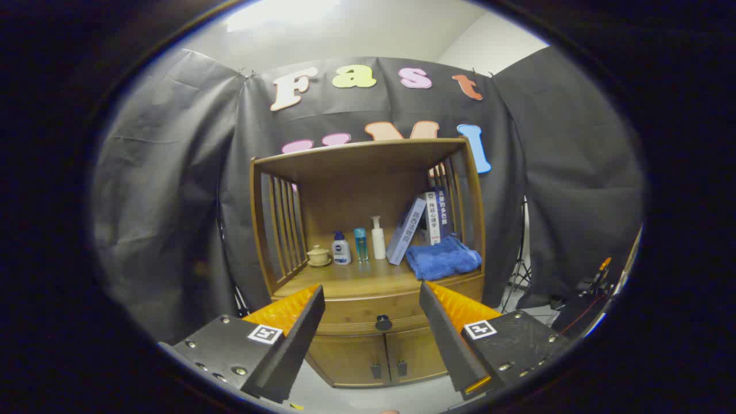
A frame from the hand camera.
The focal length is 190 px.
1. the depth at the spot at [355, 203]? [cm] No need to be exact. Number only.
74
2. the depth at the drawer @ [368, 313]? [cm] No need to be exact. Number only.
39
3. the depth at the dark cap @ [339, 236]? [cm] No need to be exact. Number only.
65
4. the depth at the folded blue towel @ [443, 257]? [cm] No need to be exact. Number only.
43
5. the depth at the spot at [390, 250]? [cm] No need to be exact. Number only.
65
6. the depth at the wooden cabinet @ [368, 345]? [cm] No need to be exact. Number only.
39
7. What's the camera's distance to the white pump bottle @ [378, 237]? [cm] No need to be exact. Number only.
68
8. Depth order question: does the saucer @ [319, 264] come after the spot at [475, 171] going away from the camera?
yes
